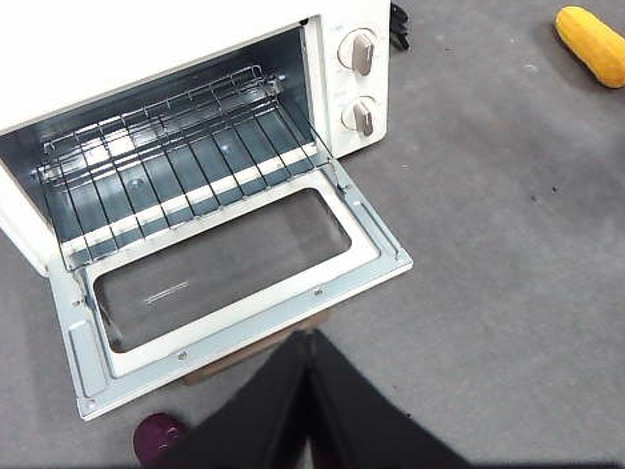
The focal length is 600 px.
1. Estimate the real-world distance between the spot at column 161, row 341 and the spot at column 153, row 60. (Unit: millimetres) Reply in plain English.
A string stretched from the spot at column 161, row 341 to the spot at column 153, row 60 would measure 221 millimetres.
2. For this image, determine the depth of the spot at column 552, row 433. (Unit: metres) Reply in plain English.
The distance from the camera to the spot at column 552, row 433 is 0.469 metres.
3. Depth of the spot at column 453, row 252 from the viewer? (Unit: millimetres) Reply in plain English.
The distance between the lens and the spot at column 453, row 252 is 571 millimetres.
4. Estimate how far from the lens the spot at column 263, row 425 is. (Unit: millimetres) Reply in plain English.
The range from the camera to the spot at column 263, row 425 is 89 millimetres.
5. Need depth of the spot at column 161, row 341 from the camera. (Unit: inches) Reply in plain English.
The distance between the lens and the spot at column 161, row 341 is 19.4 inches.
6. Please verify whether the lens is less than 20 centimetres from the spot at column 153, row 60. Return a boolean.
false
